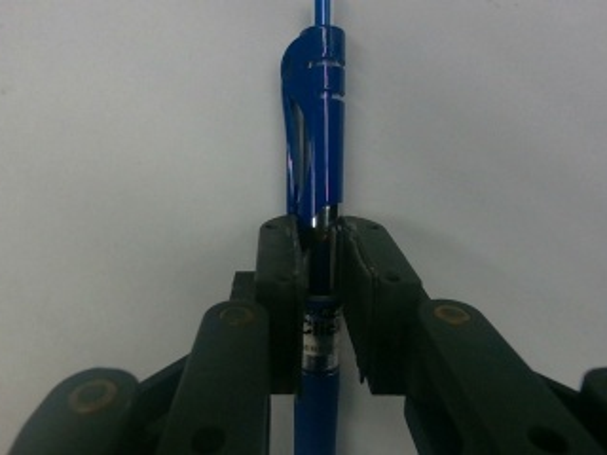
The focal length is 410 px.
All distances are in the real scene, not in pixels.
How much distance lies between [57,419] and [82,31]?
0.101 m

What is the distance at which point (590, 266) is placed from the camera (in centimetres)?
11.2

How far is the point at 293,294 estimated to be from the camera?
0.234 ft

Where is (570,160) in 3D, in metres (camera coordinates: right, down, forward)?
(0.069, -0.018, 0.110)

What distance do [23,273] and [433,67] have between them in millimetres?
125

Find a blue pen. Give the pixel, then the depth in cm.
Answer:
[315,114], 8.5 cm

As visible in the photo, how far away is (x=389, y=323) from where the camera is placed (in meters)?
0.071

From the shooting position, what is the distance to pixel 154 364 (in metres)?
0.114

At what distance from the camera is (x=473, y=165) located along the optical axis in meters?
0.110

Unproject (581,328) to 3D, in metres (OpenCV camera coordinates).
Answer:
(0.074, 0.027, 0.114)

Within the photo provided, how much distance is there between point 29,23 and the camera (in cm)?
10.7

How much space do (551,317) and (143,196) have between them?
0.115 meters

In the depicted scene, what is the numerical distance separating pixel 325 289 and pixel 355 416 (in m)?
0.046

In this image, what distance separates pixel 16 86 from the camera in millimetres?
109

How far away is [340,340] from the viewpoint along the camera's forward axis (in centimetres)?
9.1
